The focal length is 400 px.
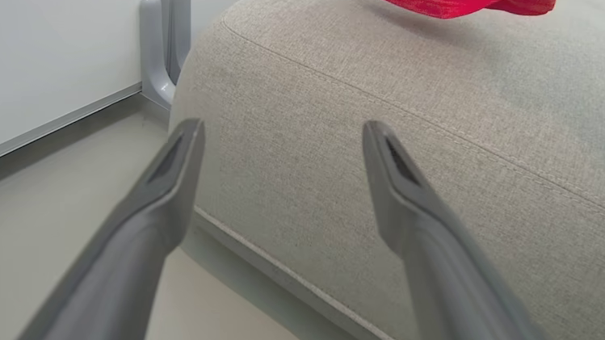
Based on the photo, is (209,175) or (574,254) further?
(209,175)

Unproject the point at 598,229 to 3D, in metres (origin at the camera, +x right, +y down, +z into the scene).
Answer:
(0.204, 0.040, 0.287)

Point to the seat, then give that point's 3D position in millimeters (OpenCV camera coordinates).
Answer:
[481,108], at (140, -49, 313)

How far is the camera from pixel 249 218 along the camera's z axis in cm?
41.3

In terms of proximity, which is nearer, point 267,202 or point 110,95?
point 267,202

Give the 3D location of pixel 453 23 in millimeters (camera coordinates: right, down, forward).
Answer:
(154, -150, 390)

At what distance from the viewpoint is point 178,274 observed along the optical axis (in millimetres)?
516

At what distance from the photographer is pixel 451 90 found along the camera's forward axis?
321 mm

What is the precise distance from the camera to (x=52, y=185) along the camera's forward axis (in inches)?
21.99

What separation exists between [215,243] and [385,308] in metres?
0.268

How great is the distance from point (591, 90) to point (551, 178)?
116 millimetres

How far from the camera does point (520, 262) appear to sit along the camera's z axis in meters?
0.303

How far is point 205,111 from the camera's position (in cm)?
37.5

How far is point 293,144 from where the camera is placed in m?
0.342

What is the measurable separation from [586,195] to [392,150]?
0.869ft

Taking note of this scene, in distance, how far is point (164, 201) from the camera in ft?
0.240

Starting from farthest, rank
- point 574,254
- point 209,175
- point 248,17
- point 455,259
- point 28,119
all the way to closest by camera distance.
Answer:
1. point 28,119
2. point 209,175
3. point 248,17
4. point 574,254
5. point 455,259

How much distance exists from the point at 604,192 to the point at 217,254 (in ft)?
1.419
